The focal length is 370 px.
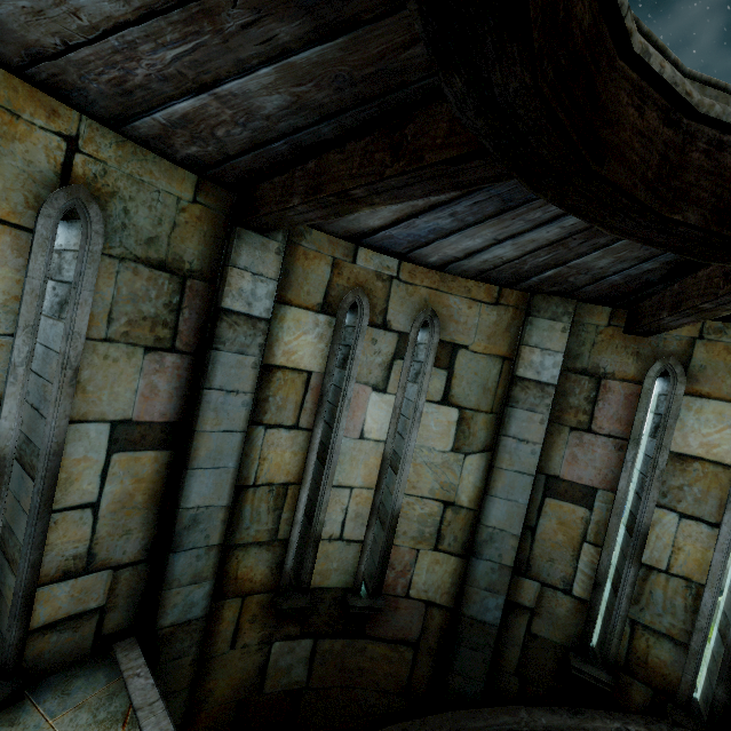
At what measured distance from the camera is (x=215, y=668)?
12.8 feet

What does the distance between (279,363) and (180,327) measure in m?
0.99

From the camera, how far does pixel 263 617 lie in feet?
13.4

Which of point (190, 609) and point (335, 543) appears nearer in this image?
point (190, 609)

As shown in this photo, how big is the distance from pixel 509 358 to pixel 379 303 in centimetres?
173

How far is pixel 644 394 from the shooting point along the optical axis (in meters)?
4.07

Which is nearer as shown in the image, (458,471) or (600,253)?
(600,253)

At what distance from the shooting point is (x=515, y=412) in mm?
4353

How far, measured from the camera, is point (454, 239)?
3.17 m

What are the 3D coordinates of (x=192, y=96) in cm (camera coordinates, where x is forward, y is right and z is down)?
(192, -91, -141)

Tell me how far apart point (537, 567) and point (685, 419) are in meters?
2.36

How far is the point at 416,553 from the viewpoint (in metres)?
4.52

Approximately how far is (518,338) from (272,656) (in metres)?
4.68

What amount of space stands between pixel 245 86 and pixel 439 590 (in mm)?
5217

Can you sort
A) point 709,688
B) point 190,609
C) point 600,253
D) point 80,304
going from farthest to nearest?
point 709,688 → point 190,609 → point 600,253 → point 80,304

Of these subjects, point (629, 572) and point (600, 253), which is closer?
point (600, 253)

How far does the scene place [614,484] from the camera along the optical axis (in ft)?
13.7

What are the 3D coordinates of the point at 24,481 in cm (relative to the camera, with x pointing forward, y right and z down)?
(270, -250, 85)

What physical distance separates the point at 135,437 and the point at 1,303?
1297mm

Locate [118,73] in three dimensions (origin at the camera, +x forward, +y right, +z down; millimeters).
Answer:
(1869, -1261, -1490)

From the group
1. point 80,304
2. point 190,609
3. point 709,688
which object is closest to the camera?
point 80,304

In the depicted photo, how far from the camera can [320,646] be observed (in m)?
4.40

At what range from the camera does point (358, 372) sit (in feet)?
13.7
